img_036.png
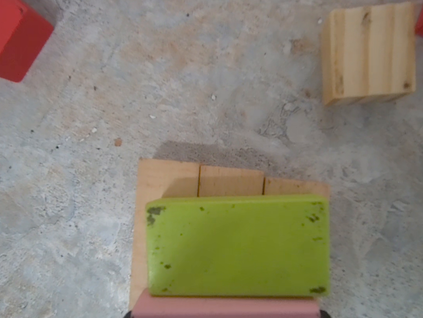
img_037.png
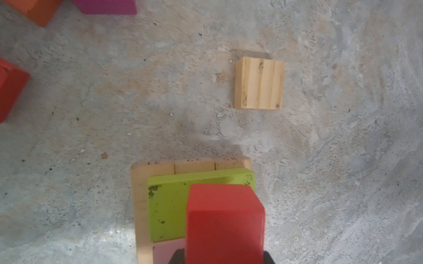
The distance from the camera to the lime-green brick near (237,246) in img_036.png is 8.5 cm.
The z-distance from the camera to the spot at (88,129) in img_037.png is 12.9 cm.
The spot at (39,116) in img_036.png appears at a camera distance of 12.9 cm.
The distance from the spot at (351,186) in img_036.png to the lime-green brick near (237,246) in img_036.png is 5.8 cm.
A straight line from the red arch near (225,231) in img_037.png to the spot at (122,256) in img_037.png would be 9.5 cm long.
